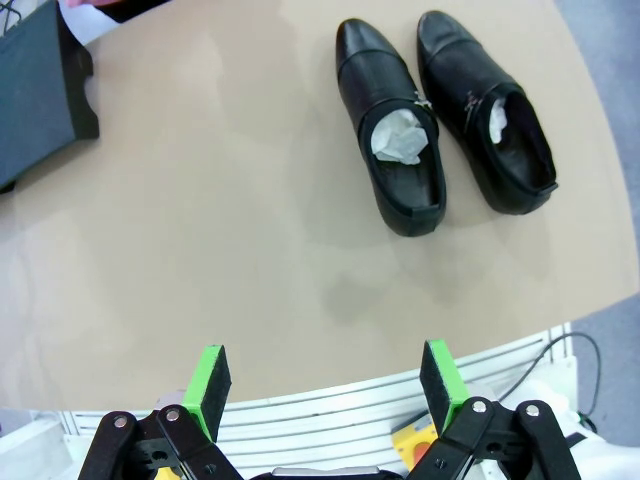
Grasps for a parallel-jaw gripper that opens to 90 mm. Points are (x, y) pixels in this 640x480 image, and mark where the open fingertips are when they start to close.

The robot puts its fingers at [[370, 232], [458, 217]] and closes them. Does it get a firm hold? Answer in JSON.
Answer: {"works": false, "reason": "slips"}

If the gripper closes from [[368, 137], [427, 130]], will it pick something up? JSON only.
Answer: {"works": false, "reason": "too_narrow"}

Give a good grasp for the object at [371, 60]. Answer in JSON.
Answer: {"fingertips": [[343, 113], [428, 95]]}

